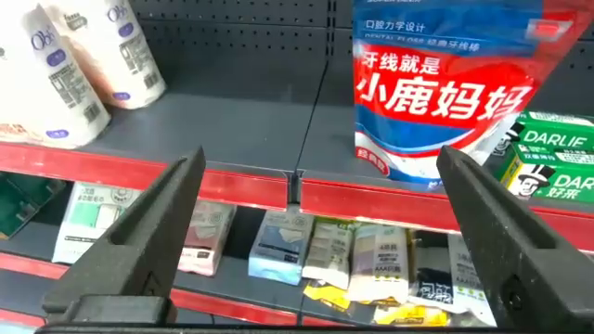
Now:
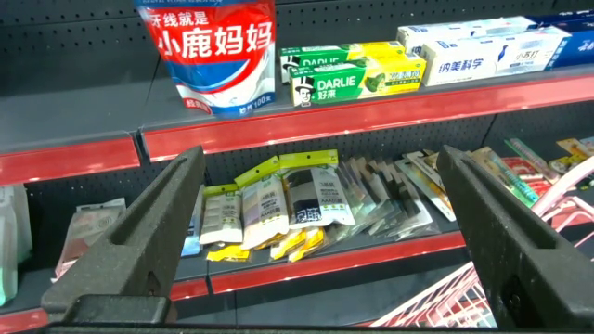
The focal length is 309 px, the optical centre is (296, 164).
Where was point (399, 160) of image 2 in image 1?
hidden
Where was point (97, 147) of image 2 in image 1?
[249, 179]
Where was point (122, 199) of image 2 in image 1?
hidden
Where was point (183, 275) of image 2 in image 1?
[277, 302]
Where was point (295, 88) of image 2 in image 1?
[519, 175]
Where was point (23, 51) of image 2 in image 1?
[197, 45]
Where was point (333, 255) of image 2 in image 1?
out of view
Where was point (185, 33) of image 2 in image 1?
[401, 81]
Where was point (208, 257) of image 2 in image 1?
[305, 291]
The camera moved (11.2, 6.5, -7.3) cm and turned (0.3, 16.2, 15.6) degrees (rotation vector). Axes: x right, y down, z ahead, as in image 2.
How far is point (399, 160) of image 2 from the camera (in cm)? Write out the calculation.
Match in image 1: hidden, so can't triangulate
Depth by eye ≈ 89.6 cm
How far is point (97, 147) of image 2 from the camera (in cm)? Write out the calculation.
Match in image 1: (249, 179)
Lens distortion: small
Without the rotation = (249, 179) rotated by (-0.3, -16.2, -15.6) degrees = (161, 208)
Disparity in x = 161 − 97 = 64 px
Pixels from centre = 161 − 296 = -135 px
Depth = (focal length × move right − pixels from centre × move ahead) ÷ disparity = (309 × 11.2 − (-135) × (-7.3)) ÷ 64 = (3460.8 − 985.5) ÷ 64 = 2475.3 ÷ 64 = 38.7 cm
